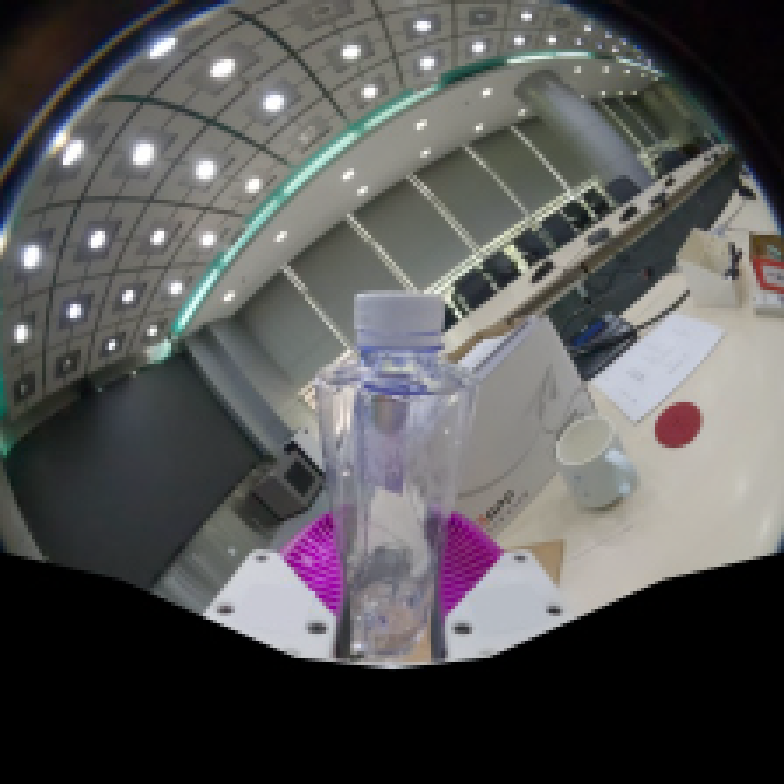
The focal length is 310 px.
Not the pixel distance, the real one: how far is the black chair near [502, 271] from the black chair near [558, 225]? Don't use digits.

one hundred forty-eight centimetres

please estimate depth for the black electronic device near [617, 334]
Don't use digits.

fifty-five centimetres

